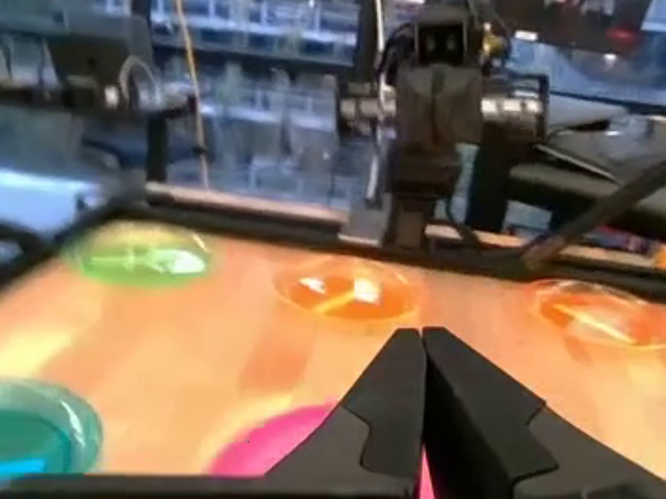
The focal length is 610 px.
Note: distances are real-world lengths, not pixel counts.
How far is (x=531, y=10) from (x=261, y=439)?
902mm

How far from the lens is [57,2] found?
129.65 inches

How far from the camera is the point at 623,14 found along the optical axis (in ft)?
4.091

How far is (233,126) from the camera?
135.15 inches

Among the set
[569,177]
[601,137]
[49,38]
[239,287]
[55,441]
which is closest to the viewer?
[55,441]

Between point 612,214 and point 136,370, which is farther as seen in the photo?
point 612,214

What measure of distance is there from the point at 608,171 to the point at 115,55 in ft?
5.726

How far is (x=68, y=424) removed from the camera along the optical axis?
0.398 meters

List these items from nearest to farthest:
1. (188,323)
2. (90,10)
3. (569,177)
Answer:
(188,323)
(569,177)
(90,10)

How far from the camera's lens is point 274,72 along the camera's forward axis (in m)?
3.324

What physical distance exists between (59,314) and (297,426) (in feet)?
0.831

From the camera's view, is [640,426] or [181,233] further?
[181,233]

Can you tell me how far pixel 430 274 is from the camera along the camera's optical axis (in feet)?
2.328

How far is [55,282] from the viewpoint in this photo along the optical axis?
0.593 metres

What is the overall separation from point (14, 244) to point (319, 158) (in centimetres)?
286.1

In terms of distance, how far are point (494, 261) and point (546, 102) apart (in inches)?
10.05

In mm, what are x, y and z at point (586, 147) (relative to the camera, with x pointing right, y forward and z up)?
(467, 1095, 188)

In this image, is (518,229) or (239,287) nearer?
(239,287)

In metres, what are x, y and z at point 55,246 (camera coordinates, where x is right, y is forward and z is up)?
(-0.286, 0.639, 0.003)

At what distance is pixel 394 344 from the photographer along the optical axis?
9.6 centimetres

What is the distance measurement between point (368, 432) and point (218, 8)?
3503 millimetres

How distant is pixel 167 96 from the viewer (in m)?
2.280

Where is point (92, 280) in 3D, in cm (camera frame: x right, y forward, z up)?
(-23.5, 60.6, -3.1)
